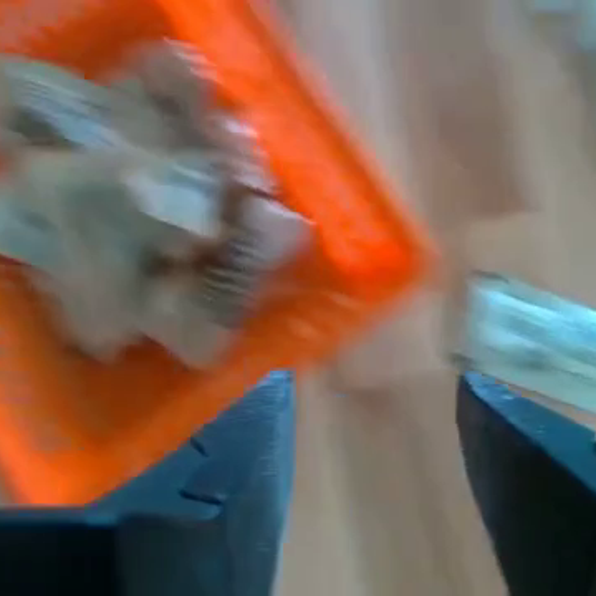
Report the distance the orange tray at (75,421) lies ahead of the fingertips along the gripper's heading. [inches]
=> 1.4in.
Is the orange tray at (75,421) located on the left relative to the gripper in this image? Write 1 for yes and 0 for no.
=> 1
